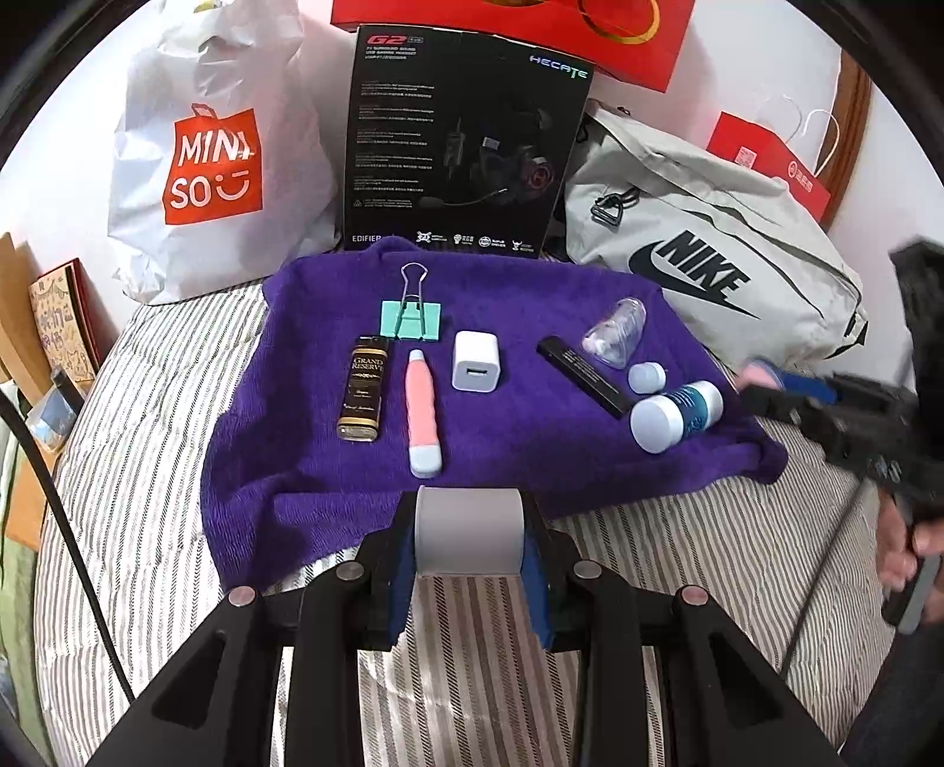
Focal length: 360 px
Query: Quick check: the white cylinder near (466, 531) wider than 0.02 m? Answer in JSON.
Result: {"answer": true}
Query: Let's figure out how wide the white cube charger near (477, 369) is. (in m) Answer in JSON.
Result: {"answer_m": 0.027}
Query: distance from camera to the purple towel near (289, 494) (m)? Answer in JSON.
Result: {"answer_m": 0.136}
